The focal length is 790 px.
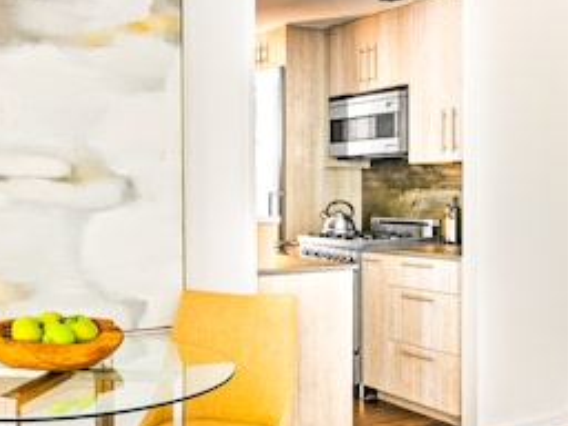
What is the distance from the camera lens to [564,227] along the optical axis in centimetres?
443

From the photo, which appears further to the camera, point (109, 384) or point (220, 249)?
point (220, 249)

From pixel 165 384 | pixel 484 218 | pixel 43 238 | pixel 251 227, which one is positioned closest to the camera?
pixel 165 384

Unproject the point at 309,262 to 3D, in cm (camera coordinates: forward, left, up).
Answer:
(388, -13, -25)

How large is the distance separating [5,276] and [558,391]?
3090 millimetres

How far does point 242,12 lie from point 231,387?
61.1 inches

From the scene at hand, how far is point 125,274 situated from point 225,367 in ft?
2.83

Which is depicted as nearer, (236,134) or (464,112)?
(236,134)

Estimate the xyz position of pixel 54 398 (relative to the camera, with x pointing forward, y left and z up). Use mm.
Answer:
(1980, 572, -462)

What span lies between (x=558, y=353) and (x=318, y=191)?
220 centimetres

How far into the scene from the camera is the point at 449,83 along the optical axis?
182 inches

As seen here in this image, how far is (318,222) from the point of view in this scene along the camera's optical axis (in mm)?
5925

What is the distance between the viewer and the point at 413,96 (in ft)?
16.1

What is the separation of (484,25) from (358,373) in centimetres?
230

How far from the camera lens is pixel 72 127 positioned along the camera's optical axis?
2.93m

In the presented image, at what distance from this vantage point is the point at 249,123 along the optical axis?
132 inches

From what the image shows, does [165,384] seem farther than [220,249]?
No

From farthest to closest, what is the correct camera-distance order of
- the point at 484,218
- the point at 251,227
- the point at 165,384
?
the point at 484,218 → the point at 251,227 → the point at 165,384

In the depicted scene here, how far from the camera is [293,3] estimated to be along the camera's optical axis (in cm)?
497

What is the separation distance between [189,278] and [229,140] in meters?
0.60

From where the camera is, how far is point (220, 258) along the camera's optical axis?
3333 mm

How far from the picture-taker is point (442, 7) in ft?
15.4

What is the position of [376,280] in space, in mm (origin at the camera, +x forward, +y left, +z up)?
(4870, -572, -418)
